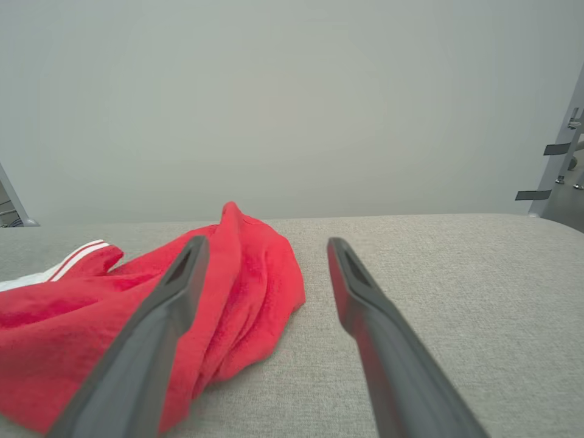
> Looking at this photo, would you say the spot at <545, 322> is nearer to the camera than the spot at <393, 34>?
Yep
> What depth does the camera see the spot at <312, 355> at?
About 21.9 centimeters.
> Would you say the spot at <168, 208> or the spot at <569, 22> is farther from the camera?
Probably the spot at <168, 208>.
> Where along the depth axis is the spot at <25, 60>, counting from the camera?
It's about 50.2 centimeters away.
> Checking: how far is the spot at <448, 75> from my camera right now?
Depth: 51.8 centimeters.
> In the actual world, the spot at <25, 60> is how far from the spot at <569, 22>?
About 93.6 centimeters, straight-line.
